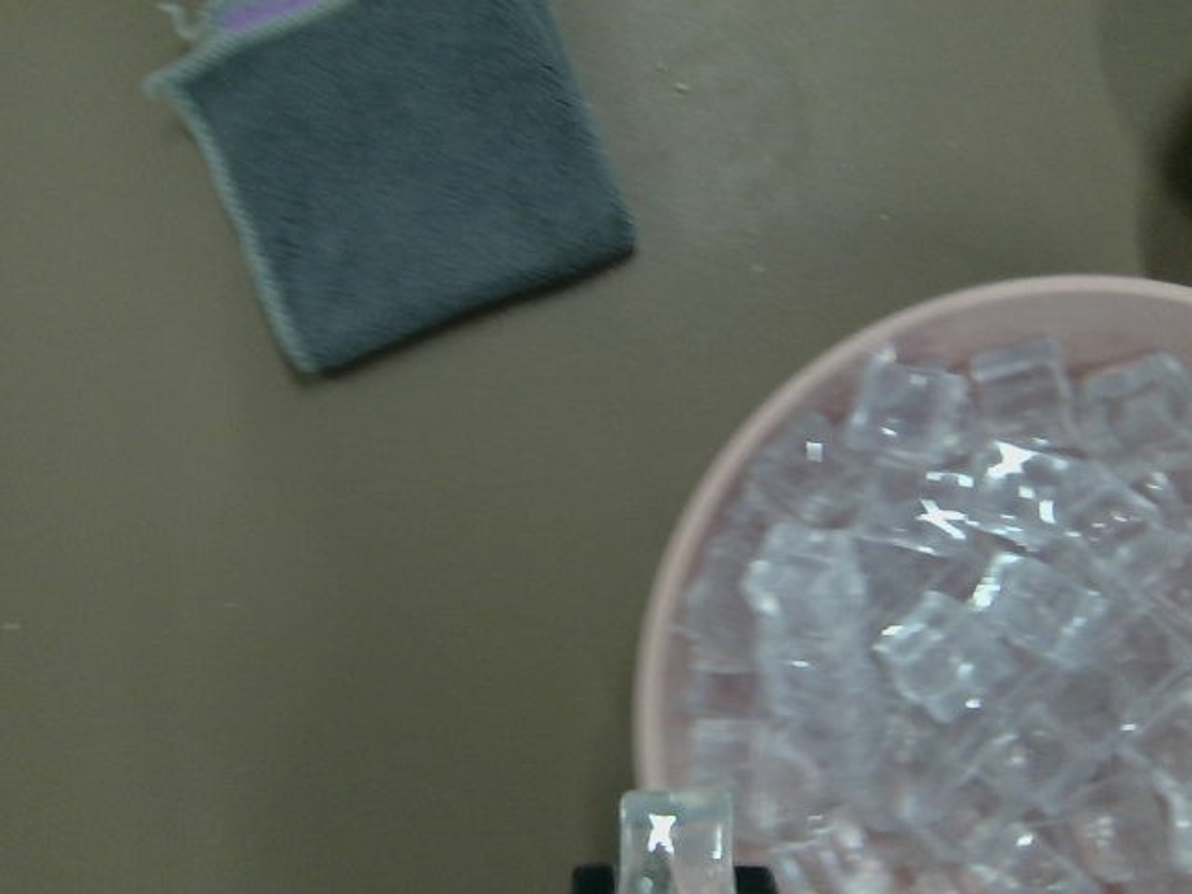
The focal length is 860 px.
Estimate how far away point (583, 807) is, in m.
0.275
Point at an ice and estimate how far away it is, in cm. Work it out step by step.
Position in the image: (677, 833)
Edge pixels: (621, 842), (731, 842)
Apparent span = 731 - 621 = 110 px
Actual span ≈ 1.9 cm
Distance = focal length · actual span / apparent span = 860 · 1.9 / 110 = 14.9 cm
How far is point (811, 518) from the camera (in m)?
0.214
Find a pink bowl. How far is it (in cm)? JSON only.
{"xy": [1103, 317], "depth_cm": 20.9}
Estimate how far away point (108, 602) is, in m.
0.285
